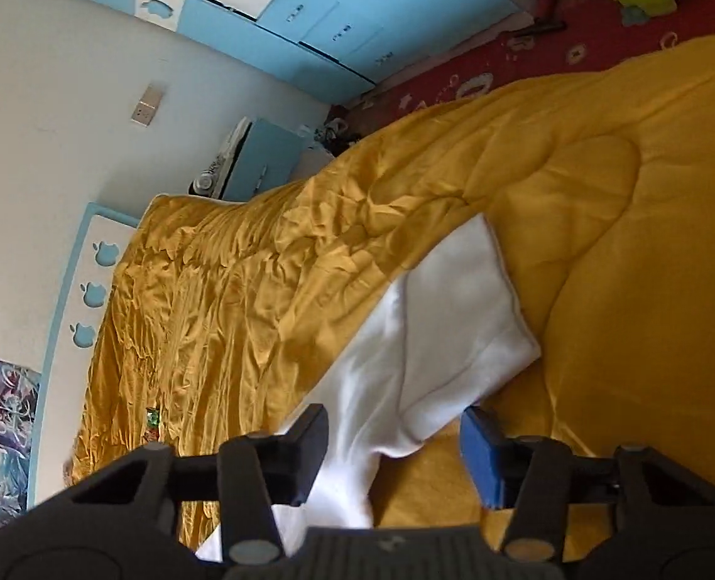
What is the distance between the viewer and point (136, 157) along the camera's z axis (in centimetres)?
171.6

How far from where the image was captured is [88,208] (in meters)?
1.628

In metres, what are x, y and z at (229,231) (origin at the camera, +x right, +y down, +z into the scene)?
(-0.241, -0.109, 0.852)

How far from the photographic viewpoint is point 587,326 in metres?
0.151

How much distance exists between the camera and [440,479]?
0.185 metres

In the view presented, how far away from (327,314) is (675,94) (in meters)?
0.263

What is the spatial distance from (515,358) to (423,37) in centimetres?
144.9

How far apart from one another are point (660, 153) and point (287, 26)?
5.332 ft

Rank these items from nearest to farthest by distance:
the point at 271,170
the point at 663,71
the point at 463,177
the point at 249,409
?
the point at 663,71
the point at 463,177
the point at 249,409
the point at 271,170

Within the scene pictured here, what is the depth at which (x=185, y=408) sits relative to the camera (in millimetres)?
719

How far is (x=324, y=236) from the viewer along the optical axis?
1.434 feet

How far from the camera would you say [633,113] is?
17.5 cm

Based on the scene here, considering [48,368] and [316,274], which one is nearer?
[316,274]

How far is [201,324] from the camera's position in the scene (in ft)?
2.623

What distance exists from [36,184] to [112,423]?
997 mm

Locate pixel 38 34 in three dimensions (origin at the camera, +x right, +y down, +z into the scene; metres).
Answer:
(-1.376, -1.082, 1.419)

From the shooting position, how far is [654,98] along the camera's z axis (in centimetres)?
16.5

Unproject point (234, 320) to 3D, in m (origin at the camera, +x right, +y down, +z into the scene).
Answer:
(-0.161, 0.039, 0.601)

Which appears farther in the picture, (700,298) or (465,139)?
(465,139)

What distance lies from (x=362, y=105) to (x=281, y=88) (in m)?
0.380

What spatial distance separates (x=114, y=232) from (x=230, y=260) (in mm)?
1167

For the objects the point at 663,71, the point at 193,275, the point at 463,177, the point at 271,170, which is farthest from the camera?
the point at 271,170

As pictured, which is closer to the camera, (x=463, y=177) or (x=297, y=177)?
(x=463, y=177)
